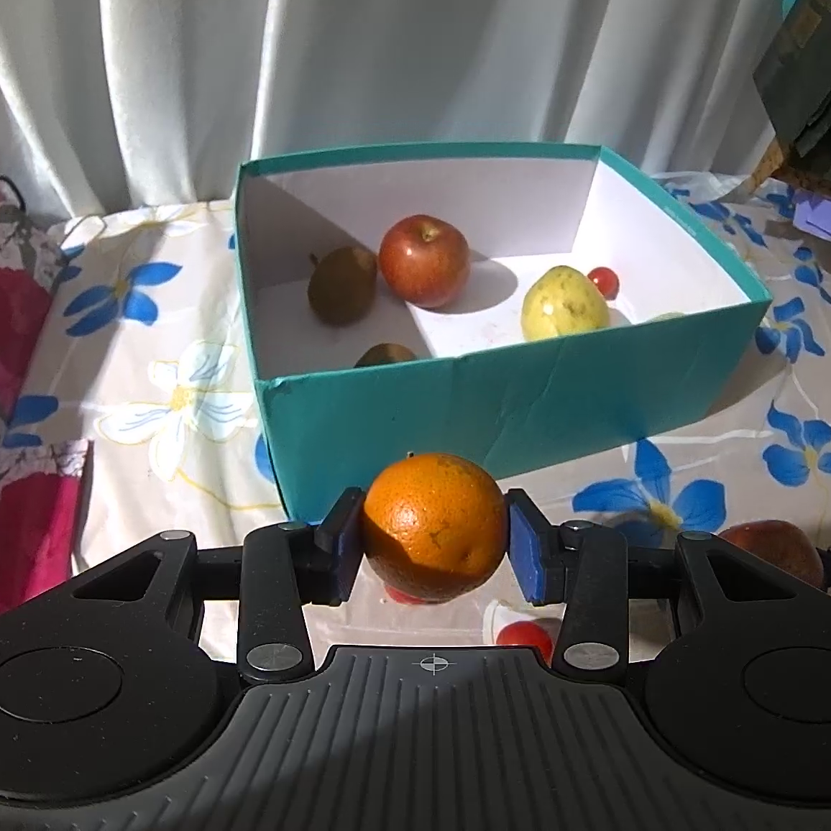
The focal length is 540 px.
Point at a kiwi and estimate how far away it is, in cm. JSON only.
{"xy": [341, 290], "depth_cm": 35.8}
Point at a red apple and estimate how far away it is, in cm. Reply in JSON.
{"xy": [424, 254], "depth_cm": 35.6}
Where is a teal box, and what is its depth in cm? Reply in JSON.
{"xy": [508, 404], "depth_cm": 24.4}
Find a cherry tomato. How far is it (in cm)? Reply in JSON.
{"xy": [524, 631], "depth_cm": 22.0}
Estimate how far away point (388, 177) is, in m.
0.365
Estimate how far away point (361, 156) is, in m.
0.348
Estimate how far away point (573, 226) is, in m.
0.447
